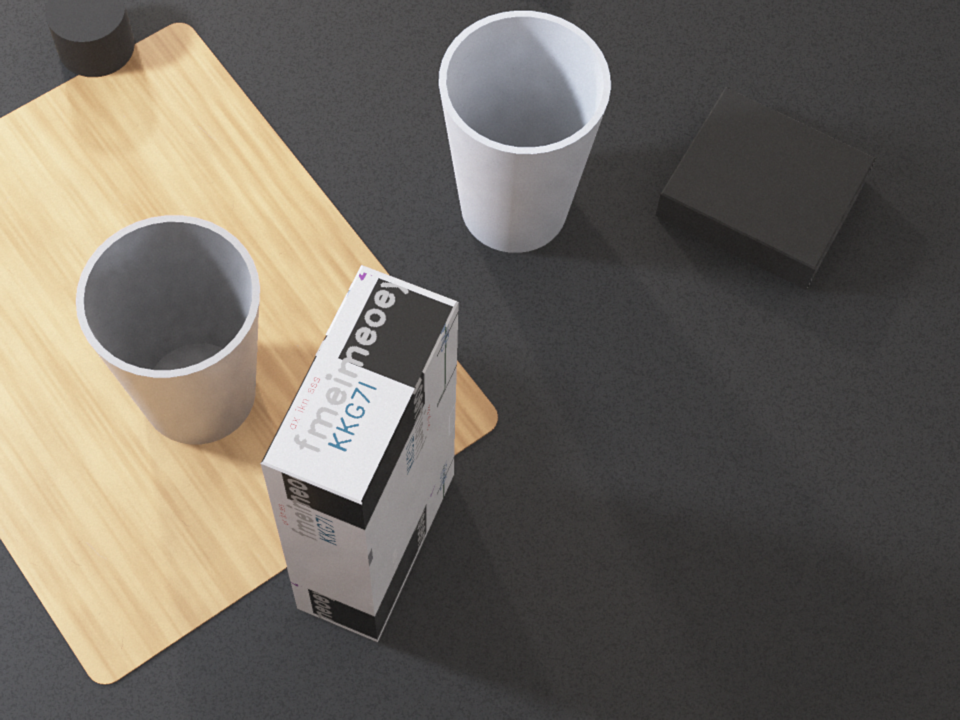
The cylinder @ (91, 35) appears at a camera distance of 80.9 centimetres.
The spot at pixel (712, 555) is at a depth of 73.6 centimetres.
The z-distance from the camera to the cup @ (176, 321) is 75.0 centimetres.
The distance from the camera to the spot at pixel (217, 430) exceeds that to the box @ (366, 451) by 17.0 centimetres.
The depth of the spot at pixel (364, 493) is 56.2 centimetres.
